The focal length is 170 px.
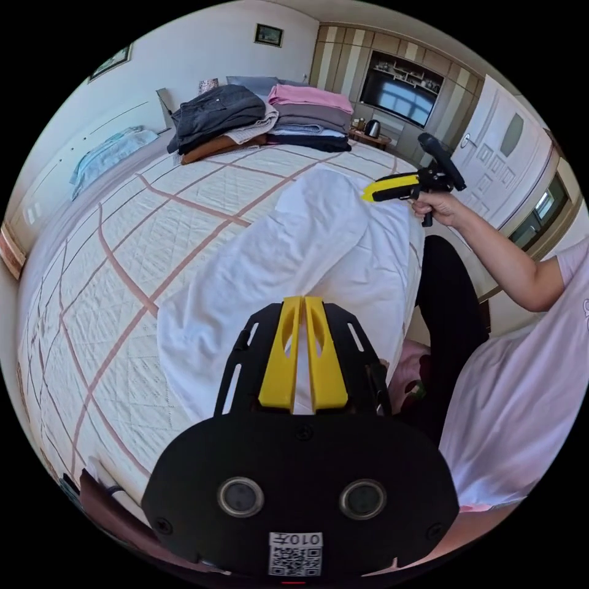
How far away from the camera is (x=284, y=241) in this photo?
0.251 meters

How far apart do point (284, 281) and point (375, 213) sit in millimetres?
264

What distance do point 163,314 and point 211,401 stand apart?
0.415 ft

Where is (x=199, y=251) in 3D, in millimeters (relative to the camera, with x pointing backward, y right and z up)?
(-232, -150, 75)

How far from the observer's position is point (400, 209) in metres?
0.355

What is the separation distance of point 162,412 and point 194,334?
0.348 ft

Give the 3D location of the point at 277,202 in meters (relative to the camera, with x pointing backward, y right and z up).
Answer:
(-0.293, -0.037, 0.185)

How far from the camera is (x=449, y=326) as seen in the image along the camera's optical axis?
0.346 meters

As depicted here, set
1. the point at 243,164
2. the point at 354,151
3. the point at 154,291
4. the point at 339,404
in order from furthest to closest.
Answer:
the point at 354,151 > the point at 243,164 > the point at 154,291 > the point at 339,404

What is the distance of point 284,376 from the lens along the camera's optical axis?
0.071 metres

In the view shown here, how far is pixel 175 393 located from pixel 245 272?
0.173 meters

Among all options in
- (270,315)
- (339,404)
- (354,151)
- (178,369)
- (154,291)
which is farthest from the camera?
(354,151)

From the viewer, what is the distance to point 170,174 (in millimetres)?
359

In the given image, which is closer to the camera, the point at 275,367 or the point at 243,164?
the point at 275,367

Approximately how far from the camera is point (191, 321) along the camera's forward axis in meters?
0.185

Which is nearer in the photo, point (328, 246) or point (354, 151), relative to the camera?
point (328, 246)

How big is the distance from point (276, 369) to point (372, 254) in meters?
0.262

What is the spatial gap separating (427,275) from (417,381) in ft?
1.015

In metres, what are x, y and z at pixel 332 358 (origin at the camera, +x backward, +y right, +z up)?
(-0.078, 0.017, -0.027)

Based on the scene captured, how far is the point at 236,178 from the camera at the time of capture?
337 mm

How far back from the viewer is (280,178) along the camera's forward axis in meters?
0.347

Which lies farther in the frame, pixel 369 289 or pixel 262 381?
pixel 369 289

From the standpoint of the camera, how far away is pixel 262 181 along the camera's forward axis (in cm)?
33.6
